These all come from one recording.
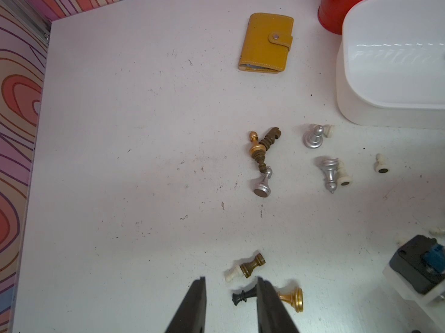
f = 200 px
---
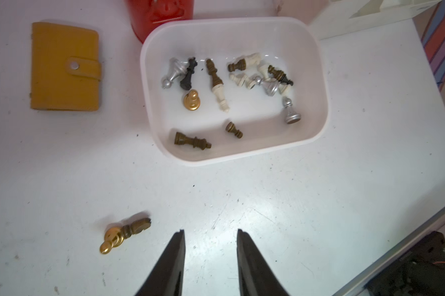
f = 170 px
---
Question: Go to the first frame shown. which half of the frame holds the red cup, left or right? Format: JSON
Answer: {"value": "right"}

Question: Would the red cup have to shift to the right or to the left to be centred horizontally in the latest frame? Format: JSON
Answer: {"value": "right"}

